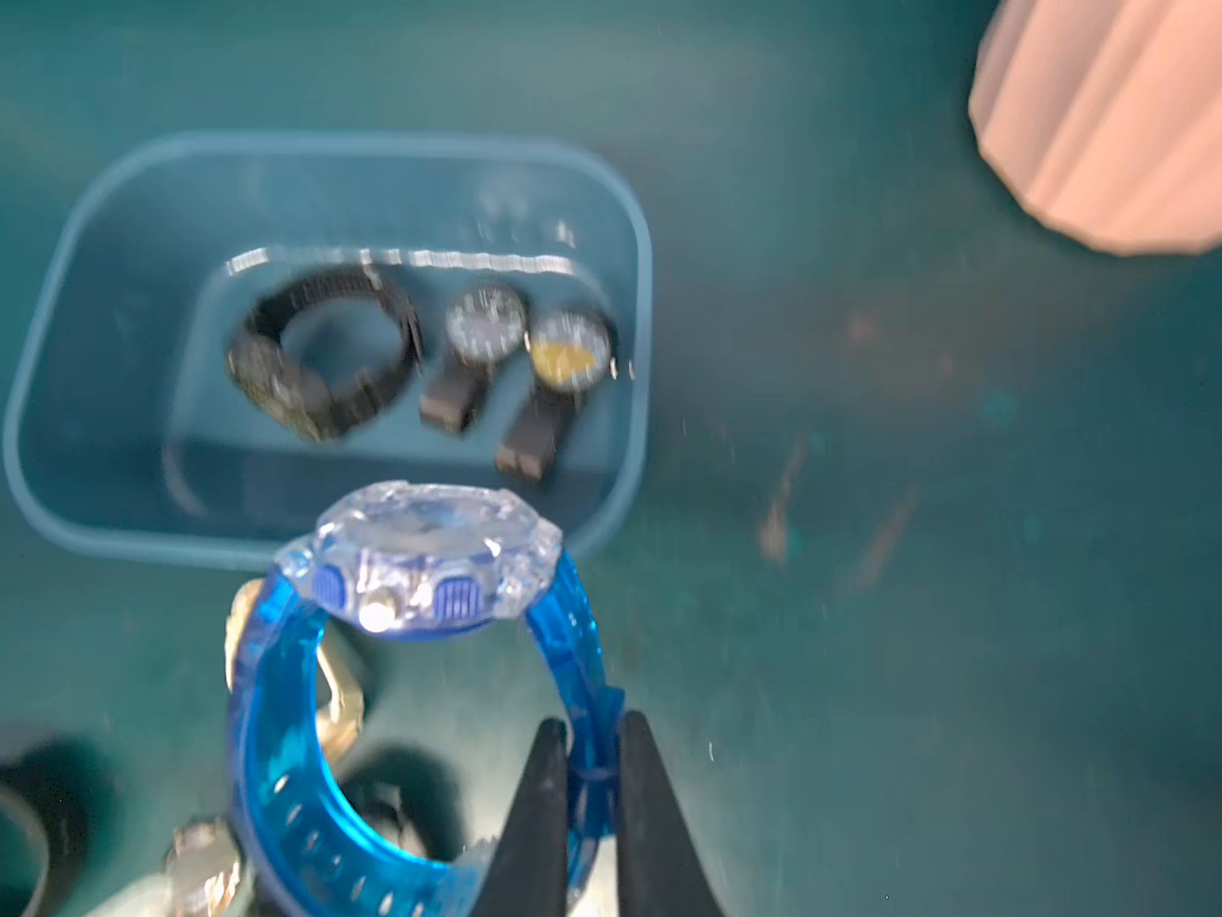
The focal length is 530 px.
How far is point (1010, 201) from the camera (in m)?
0.28
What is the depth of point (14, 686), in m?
0.25
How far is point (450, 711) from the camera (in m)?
0.24
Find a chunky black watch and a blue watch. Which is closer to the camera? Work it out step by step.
Chunky black watch: pixel (285, 388), depth ≈ 22.2 cm
Blue watch: pixel (348, 887), depth ≈ 9.1 cm
Compare the depths: 9.1 < 22.2
Closer to the camera: blue watch
